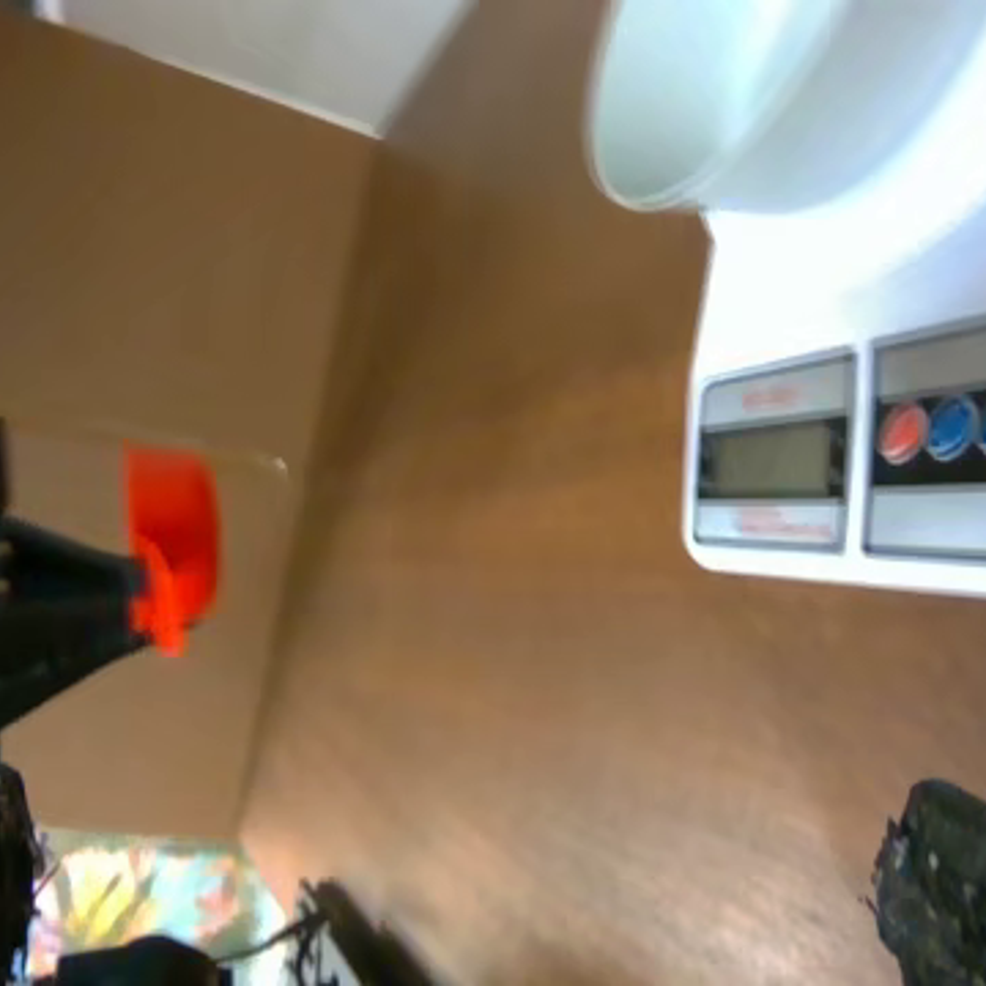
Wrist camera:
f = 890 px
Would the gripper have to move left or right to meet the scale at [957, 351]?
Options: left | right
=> right
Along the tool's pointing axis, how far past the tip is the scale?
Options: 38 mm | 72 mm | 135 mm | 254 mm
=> 135 mm
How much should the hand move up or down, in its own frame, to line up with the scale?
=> up 14 mm
